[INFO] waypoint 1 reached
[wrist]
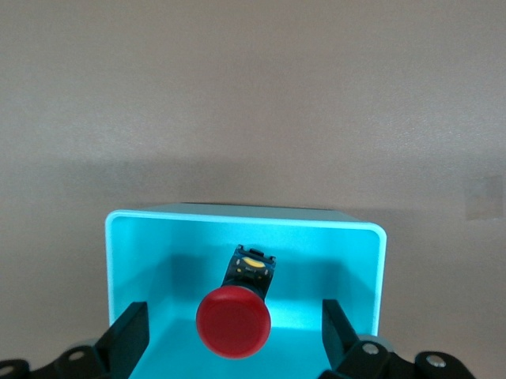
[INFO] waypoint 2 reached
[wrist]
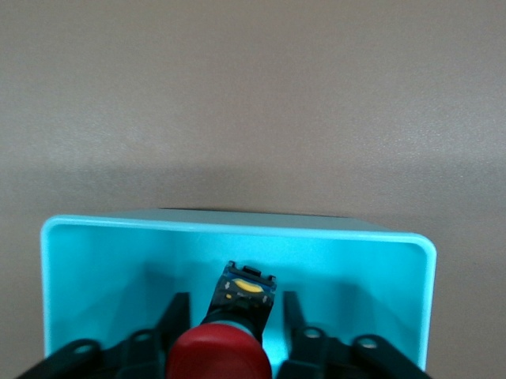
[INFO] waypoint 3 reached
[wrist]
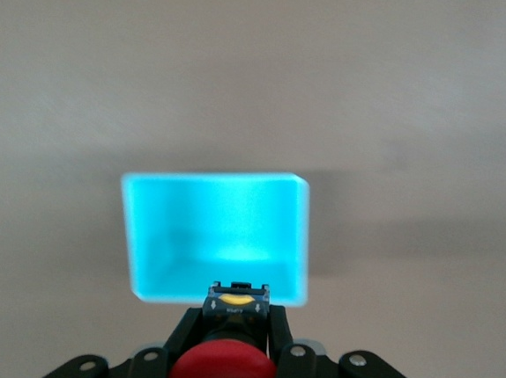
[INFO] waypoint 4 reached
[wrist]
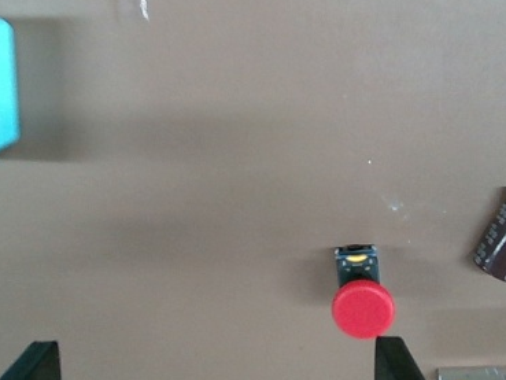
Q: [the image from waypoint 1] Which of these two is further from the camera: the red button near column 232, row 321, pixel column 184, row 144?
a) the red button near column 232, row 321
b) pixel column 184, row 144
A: b)
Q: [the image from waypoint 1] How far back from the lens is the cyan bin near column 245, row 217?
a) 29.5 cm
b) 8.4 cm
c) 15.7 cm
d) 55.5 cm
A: c)
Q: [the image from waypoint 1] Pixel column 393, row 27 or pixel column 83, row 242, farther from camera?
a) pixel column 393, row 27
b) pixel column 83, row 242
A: b)
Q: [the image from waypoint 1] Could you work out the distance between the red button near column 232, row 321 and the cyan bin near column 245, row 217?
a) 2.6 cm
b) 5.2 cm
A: b)
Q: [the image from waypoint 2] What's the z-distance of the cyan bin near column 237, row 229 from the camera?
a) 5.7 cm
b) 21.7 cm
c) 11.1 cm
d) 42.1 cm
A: c)
